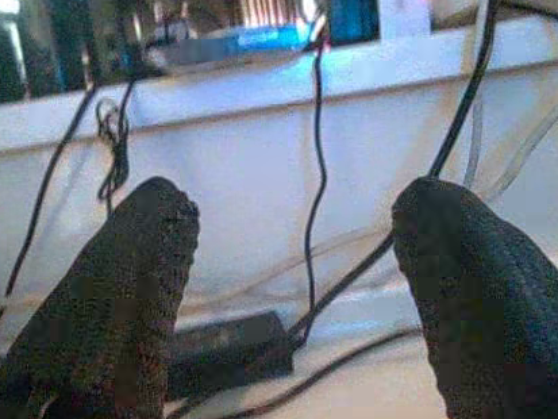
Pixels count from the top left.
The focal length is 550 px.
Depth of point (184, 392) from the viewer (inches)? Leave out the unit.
15.9

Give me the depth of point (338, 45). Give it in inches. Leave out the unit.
18.9

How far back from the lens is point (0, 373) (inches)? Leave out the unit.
2.5

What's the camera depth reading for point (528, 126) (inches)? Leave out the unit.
17.2

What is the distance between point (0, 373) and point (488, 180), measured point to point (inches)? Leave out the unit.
16.8

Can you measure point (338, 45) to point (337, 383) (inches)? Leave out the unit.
11.1

